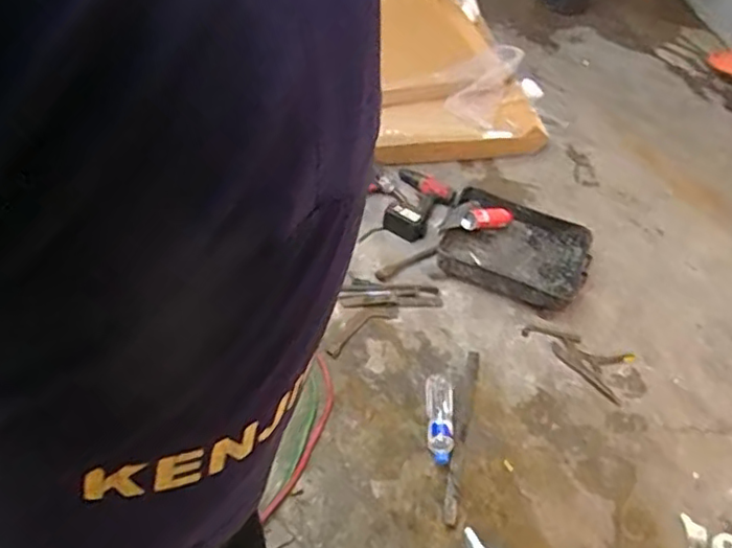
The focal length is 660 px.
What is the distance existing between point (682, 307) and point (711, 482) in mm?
496

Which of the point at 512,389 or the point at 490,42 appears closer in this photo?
the point at 512,389

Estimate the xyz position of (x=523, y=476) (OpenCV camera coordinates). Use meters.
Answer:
(0.356, 0.458, 1.488)

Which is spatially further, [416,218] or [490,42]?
[490,42]

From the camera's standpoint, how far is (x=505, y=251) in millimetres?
1797

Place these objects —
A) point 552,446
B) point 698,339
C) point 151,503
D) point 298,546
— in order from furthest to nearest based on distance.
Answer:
point 698,339
point 552,446
point 298,546
point 151,503

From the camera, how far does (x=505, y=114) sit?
2186 millimetres

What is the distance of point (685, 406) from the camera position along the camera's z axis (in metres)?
1.651

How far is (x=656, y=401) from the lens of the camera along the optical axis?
162.6cm

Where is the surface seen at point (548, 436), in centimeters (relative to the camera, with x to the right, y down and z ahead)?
(42.9, 38.2, 154.5)

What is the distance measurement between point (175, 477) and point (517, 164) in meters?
2.021

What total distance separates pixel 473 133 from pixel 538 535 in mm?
1224

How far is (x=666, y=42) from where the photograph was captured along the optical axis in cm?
254.8

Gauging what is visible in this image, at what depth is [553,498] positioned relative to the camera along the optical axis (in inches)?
57.50

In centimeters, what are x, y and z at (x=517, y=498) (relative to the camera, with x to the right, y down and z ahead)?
(33.6, 49.9, 146.2)

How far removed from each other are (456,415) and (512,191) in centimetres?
81.8

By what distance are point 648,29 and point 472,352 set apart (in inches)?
67.61

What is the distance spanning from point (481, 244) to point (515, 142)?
0.407 m

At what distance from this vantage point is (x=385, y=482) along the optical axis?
4.764 feet

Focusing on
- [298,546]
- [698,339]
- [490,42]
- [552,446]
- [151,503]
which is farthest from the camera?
[490,42]

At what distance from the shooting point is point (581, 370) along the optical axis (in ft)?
5.430

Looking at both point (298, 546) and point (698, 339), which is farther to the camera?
point (698, 339)

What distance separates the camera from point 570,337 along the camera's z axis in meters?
1.694
